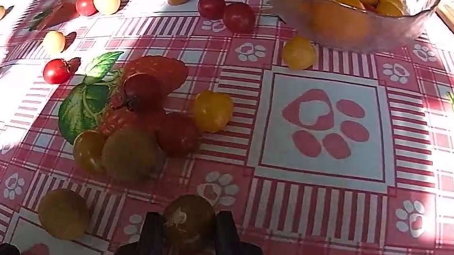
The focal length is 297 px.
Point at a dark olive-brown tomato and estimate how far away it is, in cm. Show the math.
Pixel: (189, 225)
Endpoints: (189, 194), (189, 251)
Size in pixels = 251 − 194 = 57 px
Real size ≈ 2.4 cm
Depth = focal length × real size ÷ size in pixels = 297 × 2.4 ÷ 57 = 12.5 cm
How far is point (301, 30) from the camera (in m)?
0.162
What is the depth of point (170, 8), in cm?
22.3
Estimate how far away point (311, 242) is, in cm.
11.5
